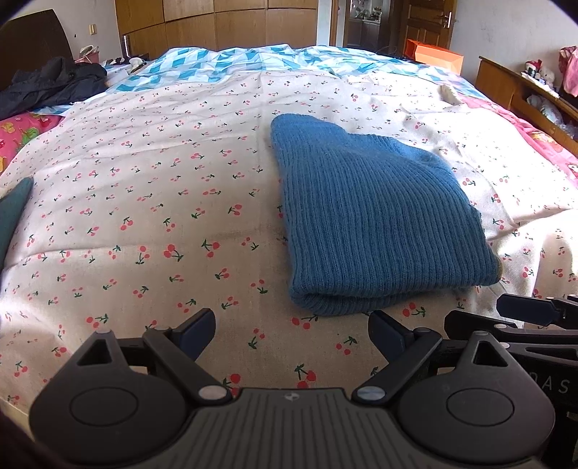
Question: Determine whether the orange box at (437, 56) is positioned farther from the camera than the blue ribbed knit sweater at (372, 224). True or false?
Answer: true

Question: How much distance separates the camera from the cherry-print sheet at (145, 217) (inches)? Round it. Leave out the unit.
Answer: 9

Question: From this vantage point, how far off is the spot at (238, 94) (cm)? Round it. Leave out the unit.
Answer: 45

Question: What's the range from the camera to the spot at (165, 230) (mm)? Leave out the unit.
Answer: 226

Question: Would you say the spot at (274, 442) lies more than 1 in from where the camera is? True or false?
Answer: true

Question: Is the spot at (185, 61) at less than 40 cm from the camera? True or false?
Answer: false

